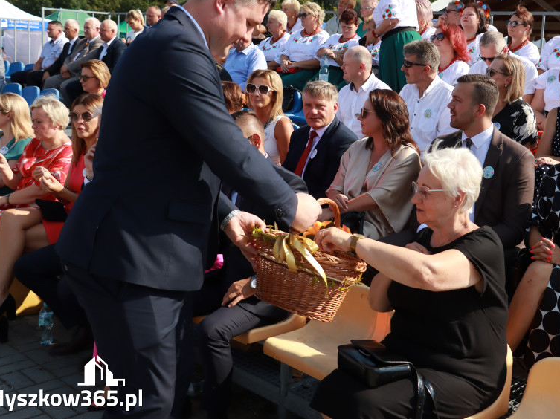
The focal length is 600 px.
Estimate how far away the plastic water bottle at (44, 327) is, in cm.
414.5
